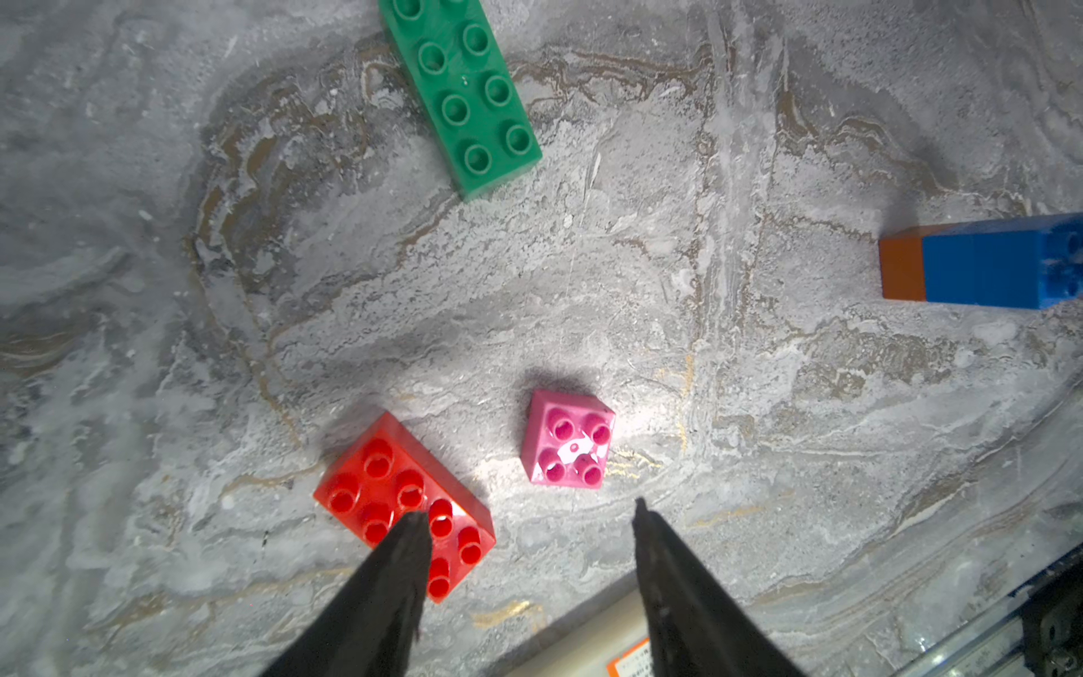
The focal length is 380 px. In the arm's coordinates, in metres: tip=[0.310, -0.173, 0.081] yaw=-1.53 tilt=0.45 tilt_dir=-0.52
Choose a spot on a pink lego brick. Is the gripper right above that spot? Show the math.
Pink lego brick: at (569, 429)
Going straight down, the gripper lands at: (492, 429)
Offset right in the image ≈ 0.027 m
Offset up in the image ≈ 0.006 m
Image right, in the arm's axes = (cos(yaw), sin(yaw)) = (cos(-1.53), sin(-1.53)) = (0.041, -0.999)
Image up, in the arm's axes = (-sin(yaw), cos(yaw)) = (0.999, 0.041)
Move = offset right × image right + offset up × image up = 0.027 × (0.041, -0.999) + 0.006 × (0.999, 0.041) = (0.007, -0.027) m
New position = tip + move = (0.310, -0.173) + (0.007, -0.027) = (0.317, -0.200) m
Length of the move = √(0.007² + (-0.027)²) = 0.028 m
Lined up (within 0.02 m)? 0.028 ≥ 0.02, so no
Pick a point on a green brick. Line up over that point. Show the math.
Green brick: at (441, 34)
Going straight down, the gripper lands at: (492, 429)
Offset right in the image ≈ -0.017 m
Offset up in the image ≈ 0.139 m
Image right, in the arm's axes = (cos(yaw), sin(yaw)) = (cos(-1.53), sin(-1.53)) = (0.041, -0.999)
Image up, in the arm's axes = (-sin(yaw), cos(yaw)) = (0.999, 0.041)
Move = offset right × image right + offset up × image up = -0.017 × (0.041, -0.999) + 0.139 × (0.999, 0.041) = (0.138, 0.023) m
New position = tip + move = (0.310, -0.173) + (0.138, 0.023) = (0.448, -0.150) m
Length of the move = √(0.138² + 0.023²) = 0.140 m
Already lined up (within 0.02 m)? 0.140 ≥ 0.02, so no
